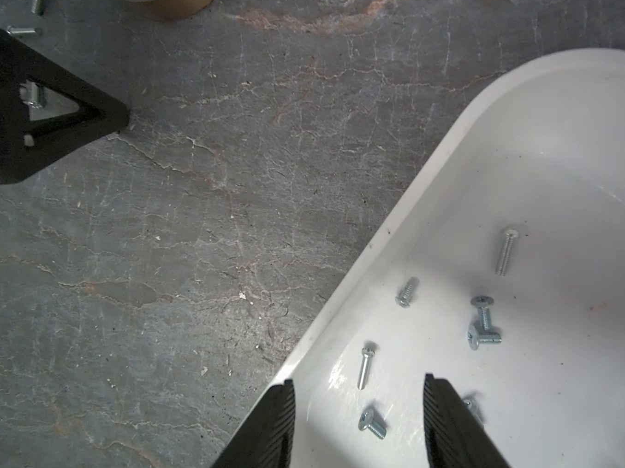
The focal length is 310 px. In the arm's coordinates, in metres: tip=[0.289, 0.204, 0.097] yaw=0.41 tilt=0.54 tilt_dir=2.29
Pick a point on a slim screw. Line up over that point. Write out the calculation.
Slim screw: pixel (366, 350)
Going straight down, the gripper lands at: (386, 333)
Gap right in the image ≈ -0.012 m
Gap up in the image ≈ -0.009 m
Image right, in the arm's axes = (cos(yaw), sin(yaw)) = (cos(0.41), sin(0.41)) = (0.917, 0.399)
Image up, in the arm's axes = (-sin(yaw), cos(yaw)) = (-0.399, 0.917)
Move = gap right × image right + gap up × image up = -0.012 × (0.917, 0.399) + (-0.009) × (-0.399, 0.917) = (-0.007, -0.013) m
Goal = tip + move = (0.289, 0.204) + (-0.007, -0.013) = (0.282, 0.191) m
Length of the move = √((-0.007)² + (-0.013)²) = 0.015 m
Lined up before moving (within 0.02 m)? 0.015 < 0.02, so yes
